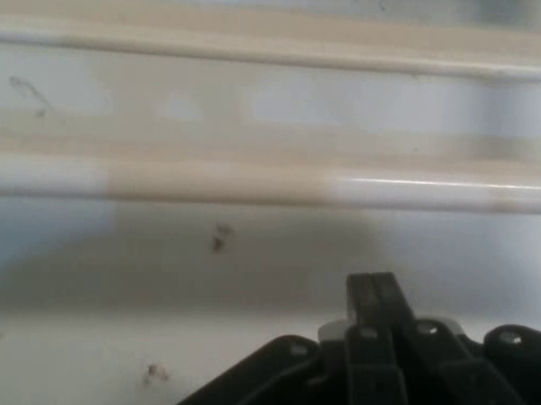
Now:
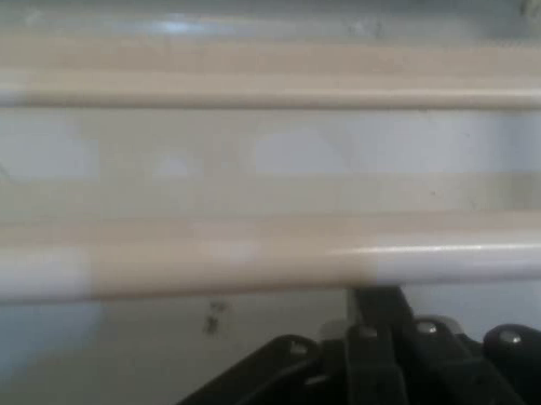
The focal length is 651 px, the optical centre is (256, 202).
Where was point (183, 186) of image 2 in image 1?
[200, 128]
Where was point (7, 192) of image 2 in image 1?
[50, 122]
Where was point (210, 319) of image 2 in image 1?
[216, 239]
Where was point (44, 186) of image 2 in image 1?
[82, 119]
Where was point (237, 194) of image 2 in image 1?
[246, 138]
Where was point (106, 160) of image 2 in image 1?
[135, 101]
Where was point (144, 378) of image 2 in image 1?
[159, 282]
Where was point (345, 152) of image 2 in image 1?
[343, 109]
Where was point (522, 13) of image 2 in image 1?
out of view
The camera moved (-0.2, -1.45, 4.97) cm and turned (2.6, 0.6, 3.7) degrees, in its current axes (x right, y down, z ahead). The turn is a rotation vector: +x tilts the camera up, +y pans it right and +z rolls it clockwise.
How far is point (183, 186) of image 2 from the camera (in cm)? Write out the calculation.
Match in image 1: (200, 128)
Lens distortion: small
With the camera's turn undone = (200, 128) rotated by (-2.6, -0.6, -3.7) degrees = (190, 162)
Shift in y = 162 − 186 = -24 px
Pixels from centre = 162 − 202 = -40 px
Depth = (focal length × move down − pixels from centre × move ahead) ÷ shift = (651 × (-1.45) − (-40) × 4.97) ÷ (-24) = (-943.95 − (-198.8)) ÷ (-24) = -745.15 ÷ (-24) = 31.0 cm
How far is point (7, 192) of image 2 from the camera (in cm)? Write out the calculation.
Match in image 1: (50, 122)
Lens distortion: small
With the camera's turn undone = (50, 122) rotated by (-2.6, -0.6, -3.7) degrees = (40, 165)
Shift in x = 40 − 7 = 33 px
Pixels from centre = 40 − 256 = -216 px
Depth = (focal length × move right − pixels from centre × move ahead) ÷ shift = (651 × (-0.2) − (-216) × 4.97) ÷ 33 = (-130.2 − (-1073.52)) ÷ 33 = 943.32 ÷ 33 = 28.6 cm
